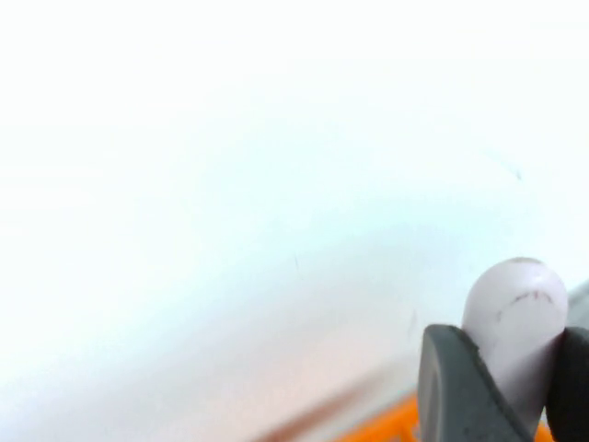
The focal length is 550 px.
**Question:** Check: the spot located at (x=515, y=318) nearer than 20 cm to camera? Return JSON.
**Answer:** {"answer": true}

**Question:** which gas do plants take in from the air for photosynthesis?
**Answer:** carbon dioxide

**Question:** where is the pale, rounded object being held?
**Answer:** between the dark gripper fingers

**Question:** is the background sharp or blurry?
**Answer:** it's blurry

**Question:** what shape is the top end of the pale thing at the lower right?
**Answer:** rounded

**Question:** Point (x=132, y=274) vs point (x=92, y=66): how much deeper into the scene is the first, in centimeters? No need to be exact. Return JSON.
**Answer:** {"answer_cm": 7}

